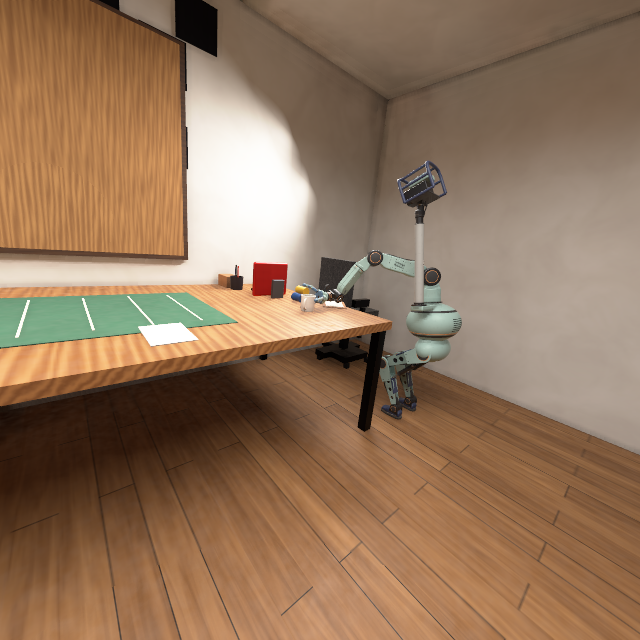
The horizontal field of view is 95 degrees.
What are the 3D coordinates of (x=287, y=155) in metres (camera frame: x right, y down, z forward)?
(-0.279, -1.411, 2.486)

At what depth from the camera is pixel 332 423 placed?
1927 mm

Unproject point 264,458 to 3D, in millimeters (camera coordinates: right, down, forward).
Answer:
(-299, 746, 1561)

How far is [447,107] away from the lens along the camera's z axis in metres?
2.628

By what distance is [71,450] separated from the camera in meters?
1.483

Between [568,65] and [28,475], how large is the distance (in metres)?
3.974

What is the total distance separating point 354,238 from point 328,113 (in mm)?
1191

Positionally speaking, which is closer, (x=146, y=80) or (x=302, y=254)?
(x=146, y=80)

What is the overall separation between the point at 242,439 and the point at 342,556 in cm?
81.8

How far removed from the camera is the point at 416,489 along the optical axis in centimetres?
145.8

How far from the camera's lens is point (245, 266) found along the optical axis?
8.184 ft

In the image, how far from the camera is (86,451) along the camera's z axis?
4.875 ft

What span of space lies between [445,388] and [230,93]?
290.2 centimetres

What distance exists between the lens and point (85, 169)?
1.658 m

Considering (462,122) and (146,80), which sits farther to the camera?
(462,122)

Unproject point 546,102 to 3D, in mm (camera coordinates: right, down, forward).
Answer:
(1648, -1583, 2110)

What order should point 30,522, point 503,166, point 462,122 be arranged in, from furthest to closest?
1. point 462,122
2. point 503,166
3. point 30,522

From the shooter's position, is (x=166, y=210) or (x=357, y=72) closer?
(x=166, y=210)

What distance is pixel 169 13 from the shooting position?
5.752ft

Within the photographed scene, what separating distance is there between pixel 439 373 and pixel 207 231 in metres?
2.498

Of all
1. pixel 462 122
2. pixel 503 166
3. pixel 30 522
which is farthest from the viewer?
pixel 462 122

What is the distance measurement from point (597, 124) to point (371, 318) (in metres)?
2.013

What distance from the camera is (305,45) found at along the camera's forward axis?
234.5 cm
